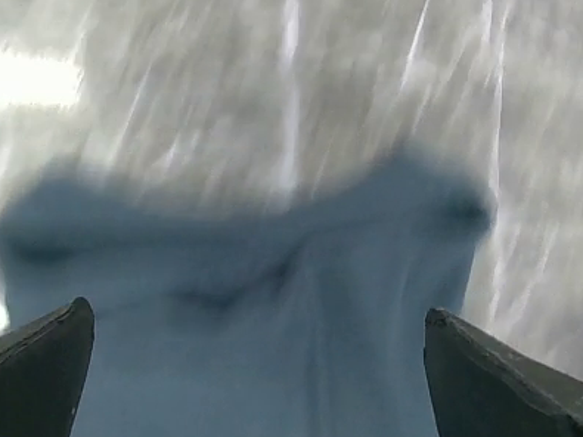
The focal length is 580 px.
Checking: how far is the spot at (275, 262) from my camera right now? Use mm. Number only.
278
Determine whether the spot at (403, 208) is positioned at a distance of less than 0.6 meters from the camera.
yes
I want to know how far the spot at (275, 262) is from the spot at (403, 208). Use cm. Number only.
7.0
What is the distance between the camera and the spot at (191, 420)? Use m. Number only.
0.282
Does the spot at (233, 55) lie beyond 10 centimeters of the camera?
yes
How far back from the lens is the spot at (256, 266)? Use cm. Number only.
27.6
